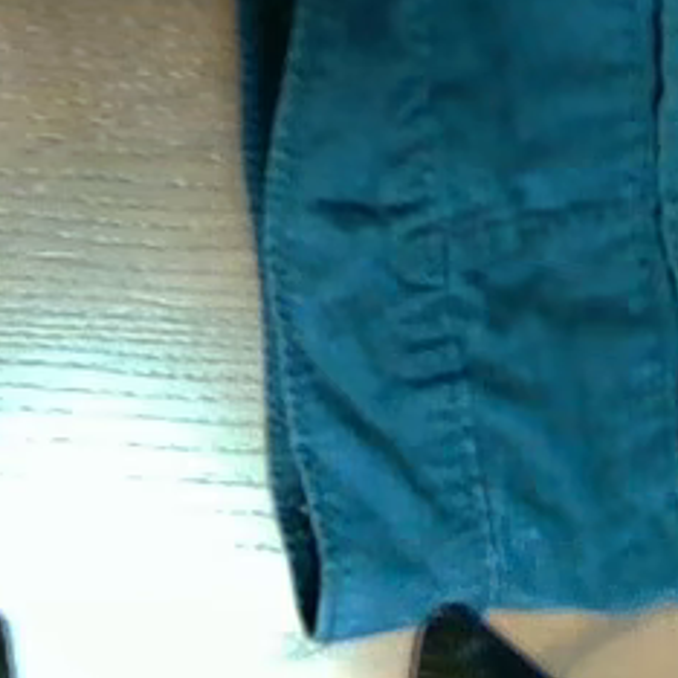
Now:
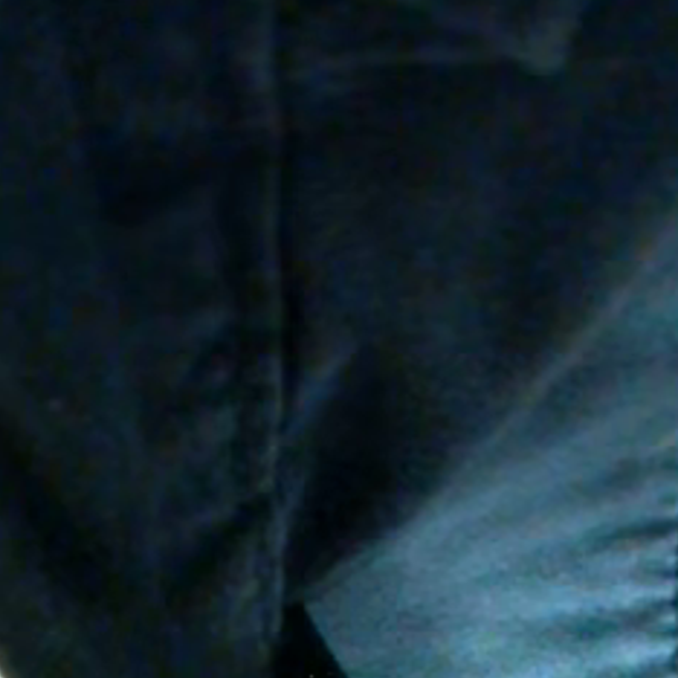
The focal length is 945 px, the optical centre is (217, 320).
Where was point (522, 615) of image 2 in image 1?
[555, 105]
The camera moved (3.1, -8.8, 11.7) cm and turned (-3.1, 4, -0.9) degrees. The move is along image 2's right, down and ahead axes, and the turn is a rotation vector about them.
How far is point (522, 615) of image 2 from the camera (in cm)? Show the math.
In image 1: (555, 105)
Lens distortion: small
With the camera's turn undone = (555, 105) rotated by (3.1, -4, 0.9) degrees = (490, 61)
Parallax in y = 61 - 615 = -554 px
Pixels from centre = 61 - 320 = -259 px
Depth = (focal length * move down - pixels from centre * move ahead) / parallax = (945 * (-8.8) - (-259) * 11.7) / (-554) = (-8316 - (-3030.3)) / (-554) = -5285.7 / (-554) = 9.5 cm
